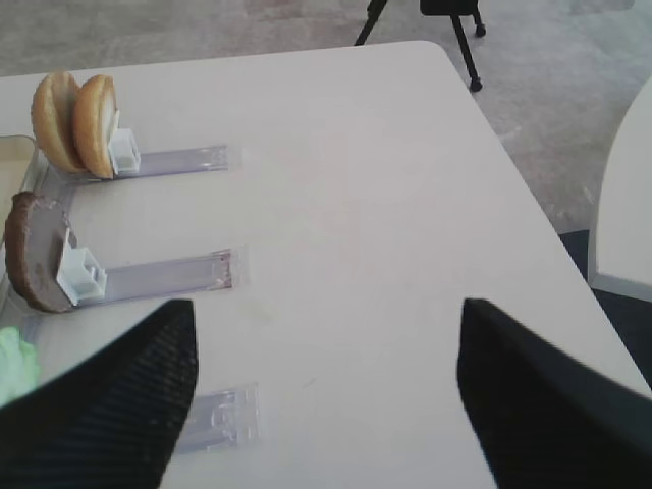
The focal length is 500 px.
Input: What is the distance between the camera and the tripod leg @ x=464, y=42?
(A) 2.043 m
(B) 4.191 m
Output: A
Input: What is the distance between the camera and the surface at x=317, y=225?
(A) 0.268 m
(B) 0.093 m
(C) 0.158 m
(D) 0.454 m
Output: D
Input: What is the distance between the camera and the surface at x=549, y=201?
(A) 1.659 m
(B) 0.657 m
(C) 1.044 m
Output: A
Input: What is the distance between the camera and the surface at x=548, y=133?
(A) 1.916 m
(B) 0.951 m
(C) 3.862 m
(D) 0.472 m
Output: A
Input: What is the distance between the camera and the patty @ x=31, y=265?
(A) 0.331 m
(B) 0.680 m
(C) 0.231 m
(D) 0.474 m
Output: A
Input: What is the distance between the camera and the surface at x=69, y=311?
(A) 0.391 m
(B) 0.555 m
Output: A
